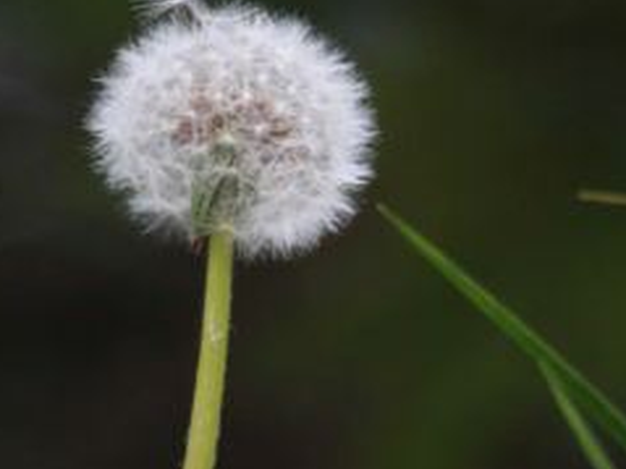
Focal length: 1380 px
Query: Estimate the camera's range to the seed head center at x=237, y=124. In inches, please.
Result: About 7.6 in
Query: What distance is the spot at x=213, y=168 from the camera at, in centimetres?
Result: About 18.8 cm
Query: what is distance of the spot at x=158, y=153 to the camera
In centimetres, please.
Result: About 20.1 cm
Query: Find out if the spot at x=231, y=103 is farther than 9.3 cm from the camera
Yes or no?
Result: Yes
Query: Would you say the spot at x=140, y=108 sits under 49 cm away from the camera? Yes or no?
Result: Yes
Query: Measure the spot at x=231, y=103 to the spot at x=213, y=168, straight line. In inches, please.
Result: About 0.5 in
